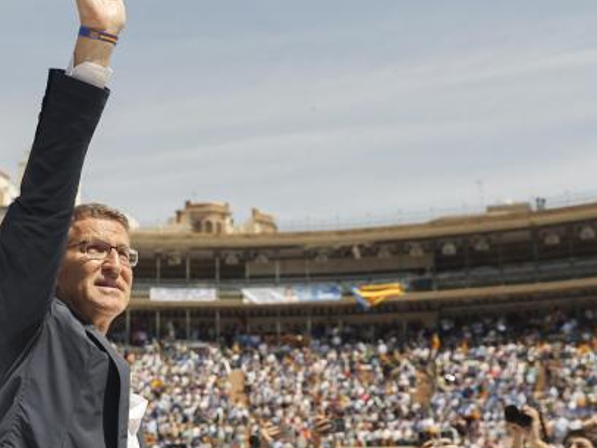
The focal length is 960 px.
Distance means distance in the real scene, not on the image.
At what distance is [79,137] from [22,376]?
2.16 ft

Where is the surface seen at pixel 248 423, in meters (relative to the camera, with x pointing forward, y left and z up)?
(34.86, 1.81, -7.25)

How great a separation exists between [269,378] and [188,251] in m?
9.26

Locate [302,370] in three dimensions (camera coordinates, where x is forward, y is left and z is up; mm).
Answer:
(39252, -177, -5984)

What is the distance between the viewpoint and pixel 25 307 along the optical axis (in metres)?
2.50

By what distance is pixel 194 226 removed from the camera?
64.2m

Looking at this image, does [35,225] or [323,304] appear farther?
[323,304]

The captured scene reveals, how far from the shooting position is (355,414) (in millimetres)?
34598

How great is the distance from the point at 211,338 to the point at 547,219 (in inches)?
624

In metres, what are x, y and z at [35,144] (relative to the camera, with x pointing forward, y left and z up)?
(2.49, 0.68, 0.21)

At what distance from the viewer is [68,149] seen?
2467 millimetres

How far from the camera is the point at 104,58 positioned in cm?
258

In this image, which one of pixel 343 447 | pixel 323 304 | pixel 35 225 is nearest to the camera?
pixel 35 225

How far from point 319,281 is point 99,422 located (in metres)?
42.8

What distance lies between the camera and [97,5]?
2604mm

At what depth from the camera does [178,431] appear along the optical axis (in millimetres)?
33538

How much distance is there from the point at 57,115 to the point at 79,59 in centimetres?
19

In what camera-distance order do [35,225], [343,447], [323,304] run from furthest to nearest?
1. [323,304]
2. [343,447]
3. [35,225]

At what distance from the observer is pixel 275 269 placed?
46.1 metres

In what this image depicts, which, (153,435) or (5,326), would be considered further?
(153,435)

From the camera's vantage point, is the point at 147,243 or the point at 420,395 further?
the point at 147,243

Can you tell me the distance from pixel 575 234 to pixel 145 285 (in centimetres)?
1949

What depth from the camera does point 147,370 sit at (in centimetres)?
3888
